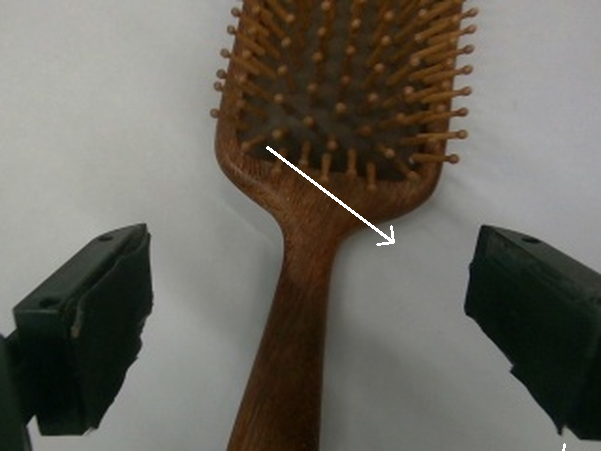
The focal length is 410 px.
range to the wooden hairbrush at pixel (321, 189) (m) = 0.143
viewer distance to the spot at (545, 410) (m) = 0.076
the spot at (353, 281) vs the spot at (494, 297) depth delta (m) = 0.066
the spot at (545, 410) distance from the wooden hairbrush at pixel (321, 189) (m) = 0.088
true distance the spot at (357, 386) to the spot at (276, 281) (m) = 0.048
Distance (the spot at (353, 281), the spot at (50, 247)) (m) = 0.118
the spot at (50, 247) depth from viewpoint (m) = 0.150
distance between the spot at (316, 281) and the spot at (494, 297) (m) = 0.061
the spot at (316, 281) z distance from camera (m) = 0.139
